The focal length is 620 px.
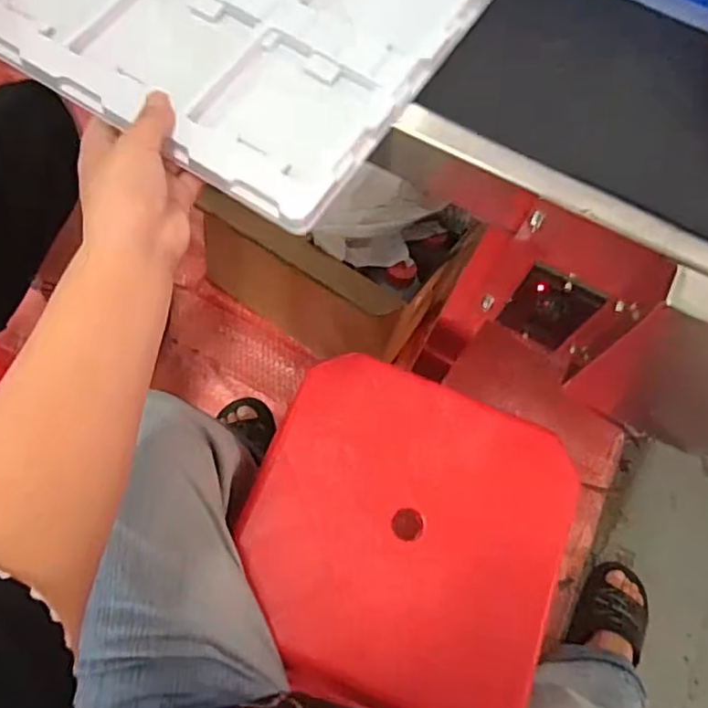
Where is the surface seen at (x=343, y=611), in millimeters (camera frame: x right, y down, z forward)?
(-11, 232, 565)

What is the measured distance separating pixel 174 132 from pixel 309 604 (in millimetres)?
411

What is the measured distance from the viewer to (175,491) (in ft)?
1.620

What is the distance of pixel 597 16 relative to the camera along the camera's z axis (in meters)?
0.538

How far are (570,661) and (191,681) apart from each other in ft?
2.038

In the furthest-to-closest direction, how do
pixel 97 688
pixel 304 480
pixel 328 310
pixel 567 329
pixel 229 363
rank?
pixel 229 363 → pixel 328 310 → pixel 304 480 → pixel 567 329 → pixel 97 688

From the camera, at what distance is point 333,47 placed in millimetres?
434

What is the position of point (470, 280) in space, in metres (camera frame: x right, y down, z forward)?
(0.098, -0.064, 0.539)

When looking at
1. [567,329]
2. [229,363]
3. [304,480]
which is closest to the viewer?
[567,329]

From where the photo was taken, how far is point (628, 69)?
544 millimetres

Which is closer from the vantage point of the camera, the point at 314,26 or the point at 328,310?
the point at 314,26

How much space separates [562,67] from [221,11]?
1.016ft

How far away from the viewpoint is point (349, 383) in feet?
2.105

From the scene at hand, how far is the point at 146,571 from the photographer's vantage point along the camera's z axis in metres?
0.449

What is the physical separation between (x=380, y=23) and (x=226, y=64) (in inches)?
4.57

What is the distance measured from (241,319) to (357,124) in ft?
2.513

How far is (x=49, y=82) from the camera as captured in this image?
402mm

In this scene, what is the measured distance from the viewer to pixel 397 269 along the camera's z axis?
932 mm

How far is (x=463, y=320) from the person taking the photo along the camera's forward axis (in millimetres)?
594

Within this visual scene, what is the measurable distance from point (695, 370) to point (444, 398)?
0.753 m

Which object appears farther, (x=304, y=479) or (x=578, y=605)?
(x=578, y=605)

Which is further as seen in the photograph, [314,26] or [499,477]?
[499,477]

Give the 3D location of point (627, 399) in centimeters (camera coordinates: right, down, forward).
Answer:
(49.2, 8.2, 115.3)
